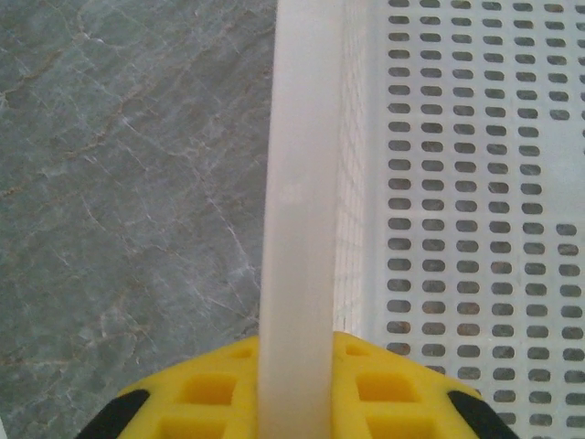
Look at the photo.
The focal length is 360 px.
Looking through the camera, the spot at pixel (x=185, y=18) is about 18.0 cm away.
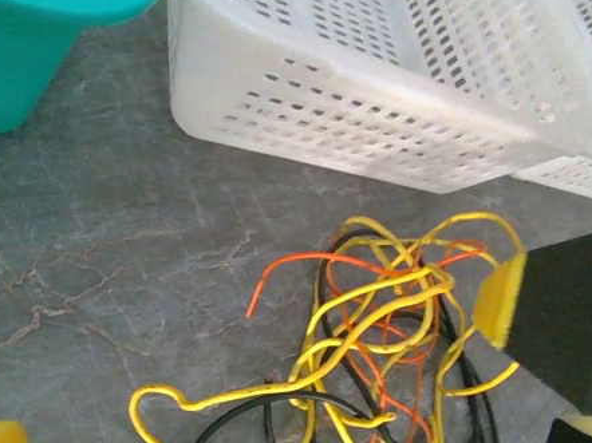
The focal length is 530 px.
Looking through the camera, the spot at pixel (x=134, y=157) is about 25.4 cm away.
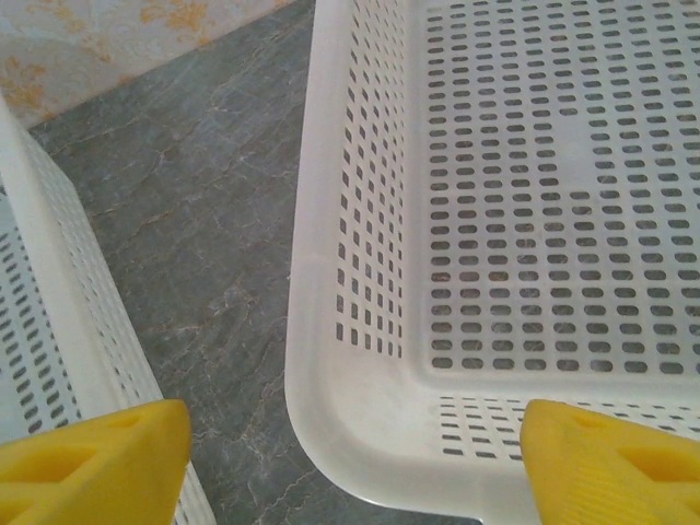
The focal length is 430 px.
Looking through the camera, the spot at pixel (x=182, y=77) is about 33.5 cm away.
